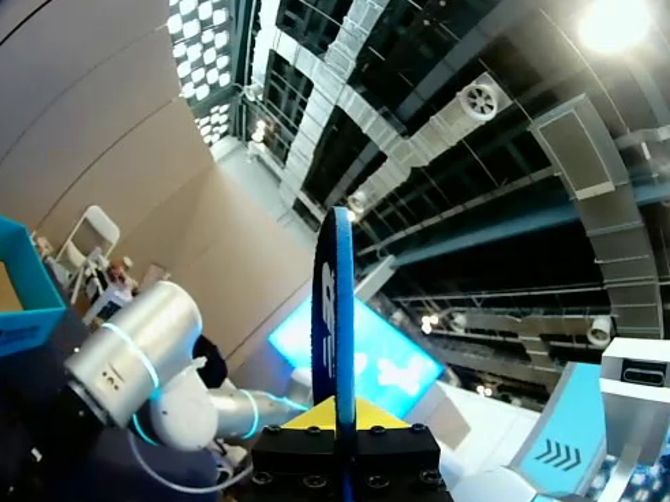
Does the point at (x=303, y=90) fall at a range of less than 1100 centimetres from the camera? yep
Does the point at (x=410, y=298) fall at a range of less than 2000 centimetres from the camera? yep
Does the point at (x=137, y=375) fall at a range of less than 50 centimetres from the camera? yep
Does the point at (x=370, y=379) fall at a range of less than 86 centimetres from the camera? nope
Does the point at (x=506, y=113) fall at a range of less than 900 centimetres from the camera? yep
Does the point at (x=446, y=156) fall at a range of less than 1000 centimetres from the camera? yep
